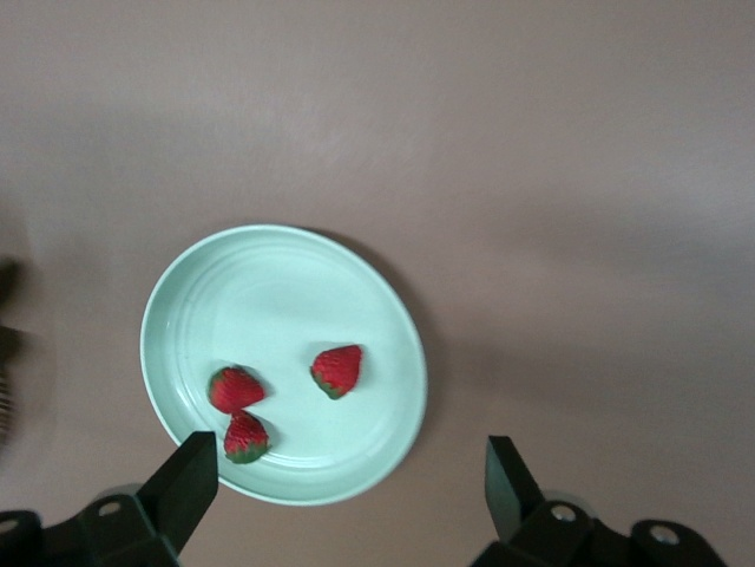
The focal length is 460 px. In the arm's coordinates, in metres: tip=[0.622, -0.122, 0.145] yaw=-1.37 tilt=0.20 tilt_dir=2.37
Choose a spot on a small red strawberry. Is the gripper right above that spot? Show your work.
Small red strawberry: at (334, 371)
Spot straight below the gripper: (399, 343)
Error right in the picture ≈ -0.040 m
Error up in the picture ≈ -0.016 m
Picture right, in the arm's axes = (cos(yaw), sin(yaw)) = (cos(-1.37), sin(-1.37)) = (0.199, -0.980)
Picture up, in the arm's axes = (-sin(yaw), cos(yaw)) = (0.980, 0.199)
Move = error right × picture right + error up × picture up = -0.040 × (0.199, -0.980) + (-0.016) × (0.980, 0.199) = (-0.024, 0.036) m
Target = tip + move = (0.622, -0.122) + (-0.024, 0.036) = (0.598, -0.086) m
Length of the move = √((-0.024)² + 0.036²) = 0.043 m
Lined up (within 0.02 m)? 0.043 ≥ 0.02, so no
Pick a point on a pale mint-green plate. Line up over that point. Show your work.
Pale mint-green plate: at (261, 295)
Spot straight below the gripper: (399, 343)
Error right in the picture ≈ -0.097 m
Error up in the picture ≈ 0.028 m
Picture right, in the arm's axes = (cos(yaw), sin(yaw)) = (cos(-1.37), sin(-1.37)) = (0.199, -0.980)
Picture up, in the arm's axes = (-sin(yaw), cos(yaw)) = (0.980, 0.199)
Move = error right × picture right + error up × picture up = -0.097 × (0.199, -0.980) + 0.028 × (0.980, 0.199) = (0.008, 0.101) m
Target = tip + move = (0.622, -0.122) + (0.008, 0.101) = (0.630, -0.021) m
Length of the move = √(0.008² + 0.101²) = 0.101 m
Already lined up (within 0.02 m)? 0.101 ≥ 0.02, so no
